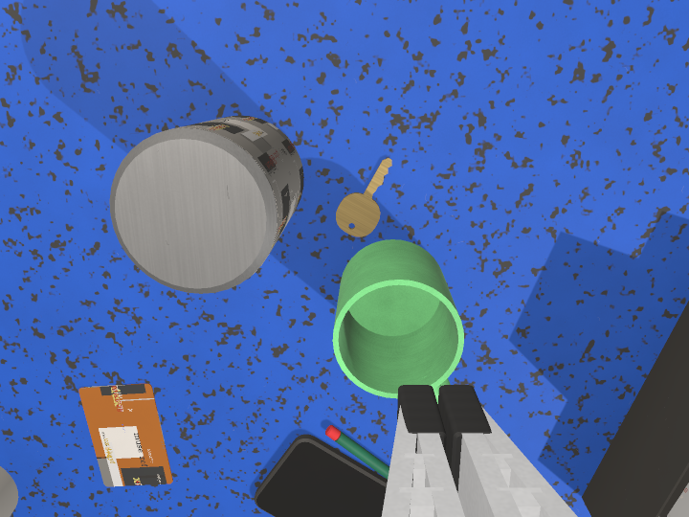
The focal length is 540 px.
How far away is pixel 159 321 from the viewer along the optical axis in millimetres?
372

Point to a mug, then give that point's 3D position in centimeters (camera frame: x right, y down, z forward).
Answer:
(396, 320), at (3.4, 4.1, 36.0)

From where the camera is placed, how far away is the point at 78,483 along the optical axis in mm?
417

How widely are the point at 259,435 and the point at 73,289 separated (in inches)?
6.49

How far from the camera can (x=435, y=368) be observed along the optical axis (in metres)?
0.303

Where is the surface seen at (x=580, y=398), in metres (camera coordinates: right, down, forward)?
(0.163, 0.097, 0.376)

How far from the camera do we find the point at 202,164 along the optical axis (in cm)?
22.7

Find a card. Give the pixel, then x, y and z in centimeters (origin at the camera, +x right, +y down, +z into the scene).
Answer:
(126, 435), at (-16.0, 13.0, 40.0)

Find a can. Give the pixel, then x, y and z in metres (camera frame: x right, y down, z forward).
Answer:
(206, 201), at (-0.059, -0.024, 0.232)

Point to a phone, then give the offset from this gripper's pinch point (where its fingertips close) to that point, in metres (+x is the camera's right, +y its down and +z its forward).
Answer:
(320, 483), offset (-0.035, 0.132, 0.292)

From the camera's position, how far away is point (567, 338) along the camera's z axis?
0.363 meters

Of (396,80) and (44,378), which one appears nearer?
(396,80)

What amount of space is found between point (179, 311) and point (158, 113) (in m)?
0.130

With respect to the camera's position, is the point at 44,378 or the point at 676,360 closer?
the point at 676,360

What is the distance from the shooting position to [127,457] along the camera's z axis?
0.406m

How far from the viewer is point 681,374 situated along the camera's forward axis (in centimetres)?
33.6

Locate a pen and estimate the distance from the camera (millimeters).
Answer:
(358, 451), 388 millimeters

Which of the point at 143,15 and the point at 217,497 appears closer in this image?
the point at 143,15

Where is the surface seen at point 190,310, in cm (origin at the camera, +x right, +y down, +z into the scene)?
(-10.4, 3.5, 36.8)

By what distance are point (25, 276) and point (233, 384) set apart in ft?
0.516

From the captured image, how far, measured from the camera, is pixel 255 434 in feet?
1.299

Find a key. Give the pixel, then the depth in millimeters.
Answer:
(362, 206), 338 millimeters

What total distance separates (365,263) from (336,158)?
0.225 ft
